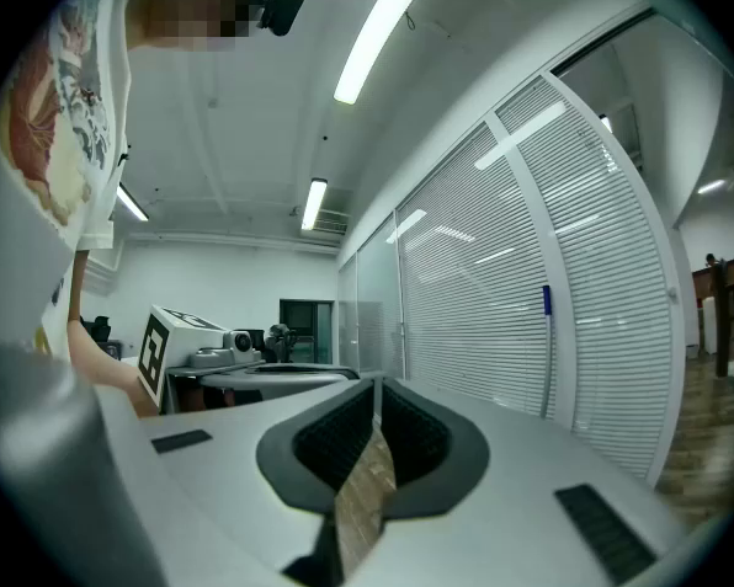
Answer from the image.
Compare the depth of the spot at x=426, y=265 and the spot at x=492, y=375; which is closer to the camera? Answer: spot at x=492, y=375
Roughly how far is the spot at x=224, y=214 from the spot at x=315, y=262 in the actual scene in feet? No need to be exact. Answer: 7
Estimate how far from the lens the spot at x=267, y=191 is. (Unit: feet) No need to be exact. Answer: 10
